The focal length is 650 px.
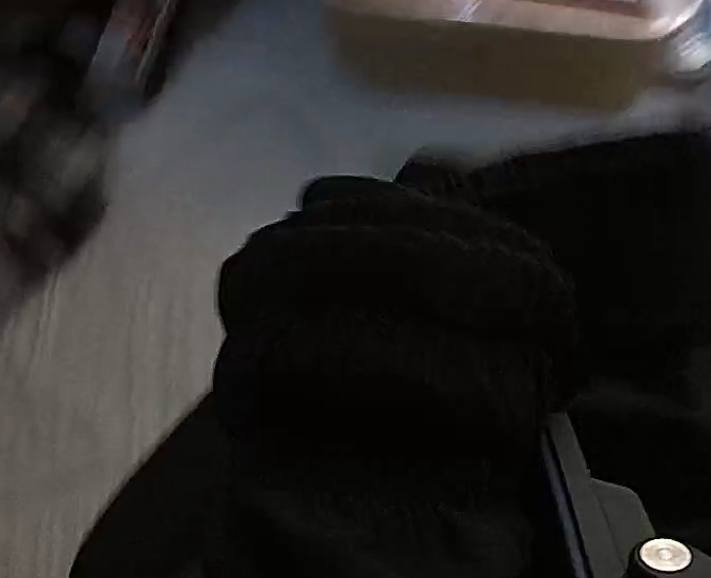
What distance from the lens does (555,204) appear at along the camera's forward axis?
5.49 inches

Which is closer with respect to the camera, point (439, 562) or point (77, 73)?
point (439, 562)

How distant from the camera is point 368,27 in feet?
0.747

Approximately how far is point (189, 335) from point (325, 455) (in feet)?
0.433

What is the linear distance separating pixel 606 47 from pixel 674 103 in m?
0.067

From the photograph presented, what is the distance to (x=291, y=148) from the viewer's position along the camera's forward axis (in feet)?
0.865

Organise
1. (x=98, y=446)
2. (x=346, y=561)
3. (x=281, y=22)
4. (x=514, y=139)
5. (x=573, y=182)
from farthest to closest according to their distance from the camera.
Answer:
(x=281, y=22) → (x=514, y=139) → (x=98, y=446) → (x=573, y=182) → (x=346, y=561)

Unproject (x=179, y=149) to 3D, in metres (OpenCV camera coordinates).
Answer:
(-0.077, -0.059, 0.268)

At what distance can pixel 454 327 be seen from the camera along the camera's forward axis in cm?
8.9

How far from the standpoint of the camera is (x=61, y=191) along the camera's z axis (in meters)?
0.240

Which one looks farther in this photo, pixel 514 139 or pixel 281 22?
pixel 281 22

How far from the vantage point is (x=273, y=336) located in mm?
93

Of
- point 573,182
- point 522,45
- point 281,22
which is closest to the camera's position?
point 573,182

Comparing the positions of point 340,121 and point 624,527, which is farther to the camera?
point 340,121

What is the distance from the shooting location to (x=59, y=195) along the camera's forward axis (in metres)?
0.239

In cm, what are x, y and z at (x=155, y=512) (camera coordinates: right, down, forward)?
(-5.5, 6.0, 16.2)

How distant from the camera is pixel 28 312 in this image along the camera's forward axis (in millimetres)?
223

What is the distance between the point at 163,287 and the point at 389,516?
0.161 metres

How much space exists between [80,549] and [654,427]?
158 mm

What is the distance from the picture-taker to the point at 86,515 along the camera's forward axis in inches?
6.99

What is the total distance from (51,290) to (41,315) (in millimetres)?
11

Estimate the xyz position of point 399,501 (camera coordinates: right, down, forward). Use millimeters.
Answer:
(6, 30, 87)

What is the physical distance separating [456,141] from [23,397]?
0.640ft
